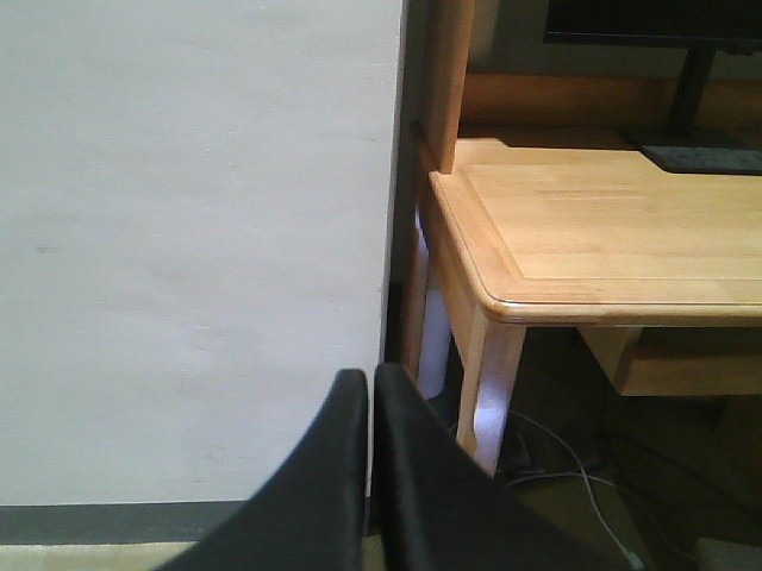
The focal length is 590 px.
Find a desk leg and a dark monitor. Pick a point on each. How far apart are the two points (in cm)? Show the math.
Desk leg: pixel (495, 344), depth ≈ 55.3 cm
Dark monitor: pixel (703, 26), depth ≈ 75.5 cm
Offset in the image plane ≈ 48.4 cm
Depth offset = 75.5 - 55.3 = 20.2 cm
Straight-line distance = √(offset in the image plane² + depth offset²) = √(48.4² + 20.2²) = 52.4 cm
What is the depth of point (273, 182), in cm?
74.2
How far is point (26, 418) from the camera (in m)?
0.90
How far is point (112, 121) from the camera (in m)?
0.69
